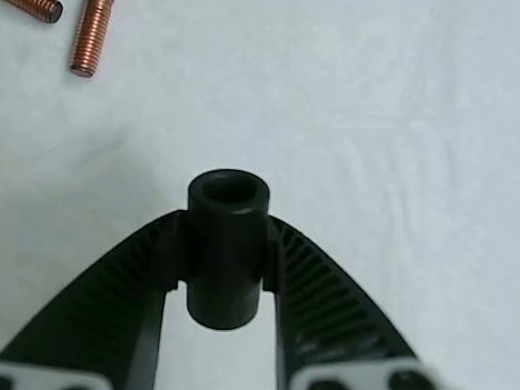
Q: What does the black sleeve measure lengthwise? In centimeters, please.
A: 4.3 centimeters
